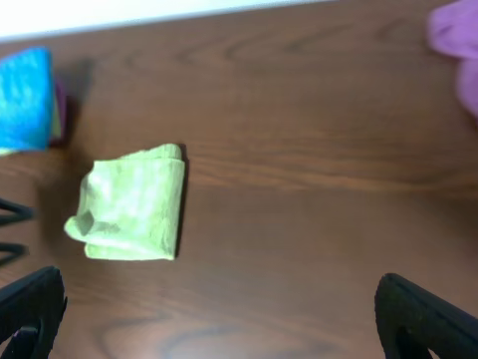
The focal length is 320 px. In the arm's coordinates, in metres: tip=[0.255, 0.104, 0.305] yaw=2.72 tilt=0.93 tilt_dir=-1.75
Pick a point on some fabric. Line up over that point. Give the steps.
Fabric: at (123, 222)
Where the gripper would land: (300, 327)
Error right in the picture: about -0.227 m
Error up in the picture: about 0.134 m
Picture right, in the arm's axes = (cos(yaw), sin(yaw)) = (cos(2.72), sin(2.72)) = (-0.912, 0.409)
Picture up, in the arm's axes = (-sin(yaw), cos(yaw)) = (-0.409, -0.912)
Move = error right * picture right + error up * picture up = -0.227 * (-0.912, 0.409) + 0.134 * (-0.409, -0.912) = (0.152, -0.215) m
Target = tip + move = (0.255, 0.104) + (0.152, -0.215) = (0.407, -0.111) m
Length of the move = sqrt(0.152^2 + (-0.215)^2) = 0.263 m
Lined up before moving (within 0.02 m)? 0.263 >= 0.02, so no
